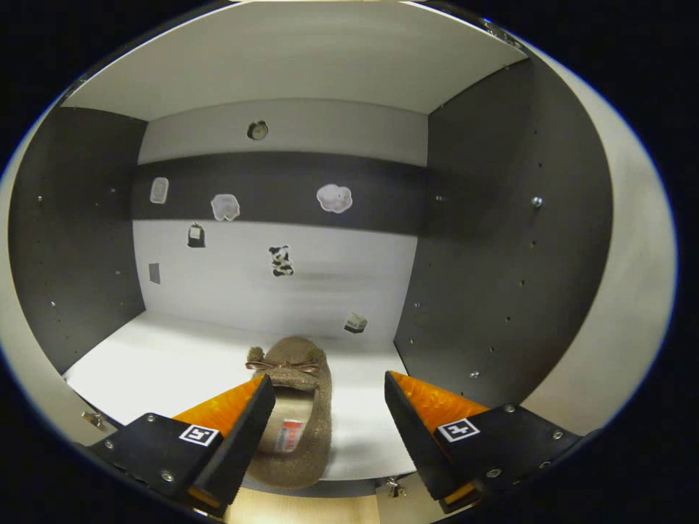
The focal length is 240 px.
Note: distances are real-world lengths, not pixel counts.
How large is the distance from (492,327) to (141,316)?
573 millimetres

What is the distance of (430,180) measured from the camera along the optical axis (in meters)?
0.312

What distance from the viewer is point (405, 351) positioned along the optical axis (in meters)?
0.347

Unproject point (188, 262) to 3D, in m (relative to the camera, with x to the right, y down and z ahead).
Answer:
(-0.271, -0.001, 0.328)

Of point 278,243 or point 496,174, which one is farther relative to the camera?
point 278,243

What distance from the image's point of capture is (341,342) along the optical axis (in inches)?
15.79

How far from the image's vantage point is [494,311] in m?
0.164

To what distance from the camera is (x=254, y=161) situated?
0.292 m

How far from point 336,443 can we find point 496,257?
263 mm

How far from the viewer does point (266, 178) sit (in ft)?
0.996

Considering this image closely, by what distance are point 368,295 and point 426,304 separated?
0.351 feet

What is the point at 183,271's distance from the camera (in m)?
0.331

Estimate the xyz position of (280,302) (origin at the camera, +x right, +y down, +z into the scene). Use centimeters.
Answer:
(-11.4, 7.7, 37.0)

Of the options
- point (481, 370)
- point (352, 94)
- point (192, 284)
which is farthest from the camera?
point (192, 284)

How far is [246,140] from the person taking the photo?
279mm

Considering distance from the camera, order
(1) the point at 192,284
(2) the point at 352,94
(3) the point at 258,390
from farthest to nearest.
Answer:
1. (1) the point at 192,284
2. (2) the point at 352,94
3. (3) the point at 258,390

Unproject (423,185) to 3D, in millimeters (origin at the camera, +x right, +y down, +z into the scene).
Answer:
(116, -132, 330)

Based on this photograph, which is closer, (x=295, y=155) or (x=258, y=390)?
(x=258, y=390)

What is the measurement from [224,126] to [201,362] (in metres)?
0.417

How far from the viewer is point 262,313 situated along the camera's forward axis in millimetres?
374

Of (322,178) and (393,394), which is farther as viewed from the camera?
(322,178)

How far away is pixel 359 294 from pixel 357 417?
21.8 cm

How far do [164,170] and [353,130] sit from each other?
31.8 cm
